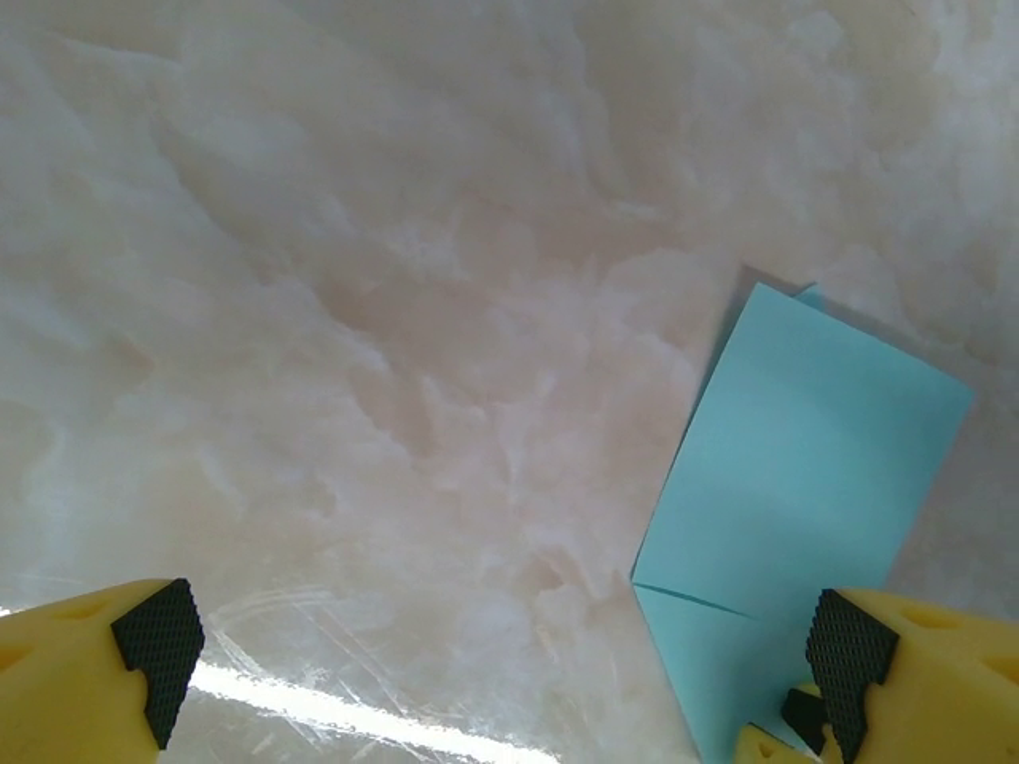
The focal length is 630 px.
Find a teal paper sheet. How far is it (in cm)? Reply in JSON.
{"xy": [819, 438], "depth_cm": 20.8}
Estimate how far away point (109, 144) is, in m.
0.137
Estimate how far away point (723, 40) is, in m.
0.183
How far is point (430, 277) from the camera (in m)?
0.162
